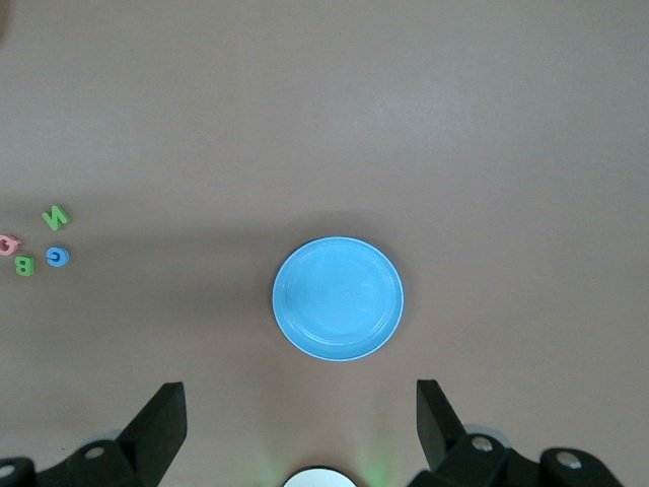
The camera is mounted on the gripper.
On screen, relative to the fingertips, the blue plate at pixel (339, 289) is higher.
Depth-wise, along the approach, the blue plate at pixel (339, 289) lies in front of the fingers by 44.2 cm.
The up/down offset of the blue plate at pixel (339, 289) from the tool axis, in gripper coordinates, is 6.1 cm down.
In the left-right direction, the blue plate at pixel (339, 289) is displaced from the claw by 3.4 cm right.
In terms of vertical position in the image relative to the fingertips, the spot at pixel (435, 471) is further down.
